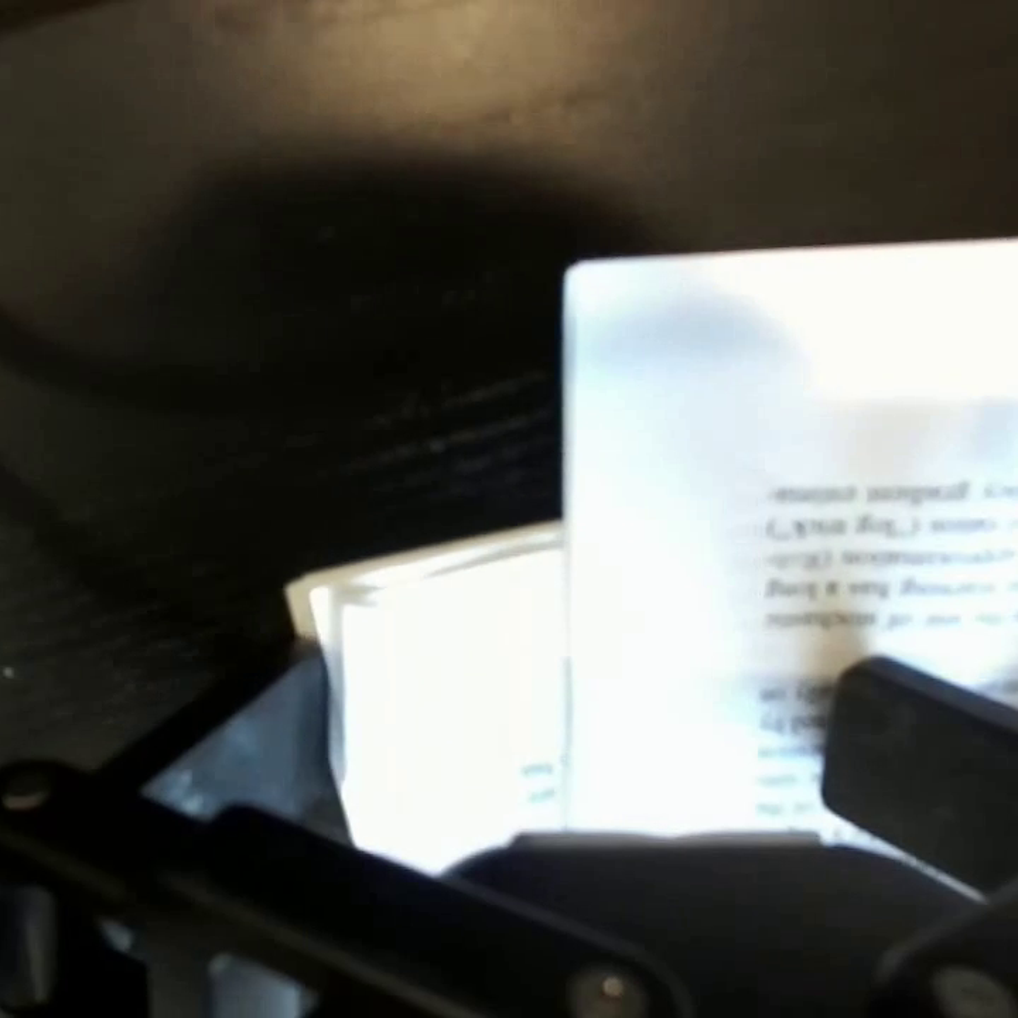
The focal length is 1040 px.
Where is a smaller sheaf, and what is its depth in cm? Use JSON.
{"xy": [436, 680], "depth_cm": 14.1}
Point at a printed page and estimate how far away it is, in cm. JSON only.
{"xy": [916, 494], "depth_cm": 13.4}
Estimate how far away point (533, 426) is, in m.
0.131
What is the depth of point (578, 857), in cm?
9.6
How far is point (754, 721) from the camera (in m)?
0.144
